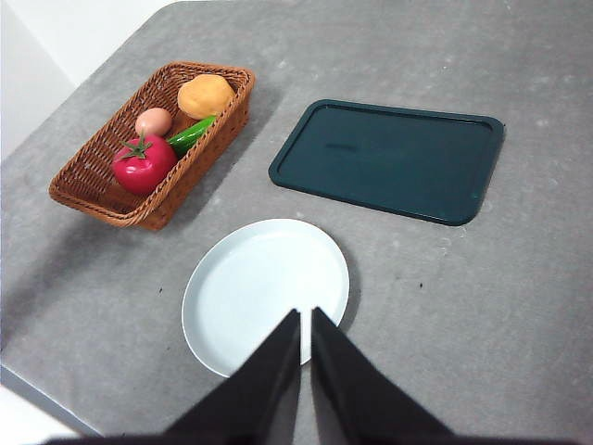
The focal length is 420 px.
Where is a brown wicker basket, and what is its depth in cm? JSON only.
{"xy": [94, 190], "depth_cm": 61.7}
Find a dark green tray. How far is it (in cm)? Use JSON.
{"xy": [389, 158], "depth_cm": 52.4}
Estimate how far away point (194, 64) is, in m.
0.657
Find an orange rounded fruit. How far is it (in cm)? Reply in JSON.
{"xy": [206, 95], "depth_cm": 59.5}
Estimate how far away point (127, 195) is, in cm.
60.9
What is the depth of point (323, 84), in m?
0.651
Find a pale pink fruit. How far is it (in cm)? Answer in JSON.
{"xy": [155, 121], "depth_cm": 62.5}
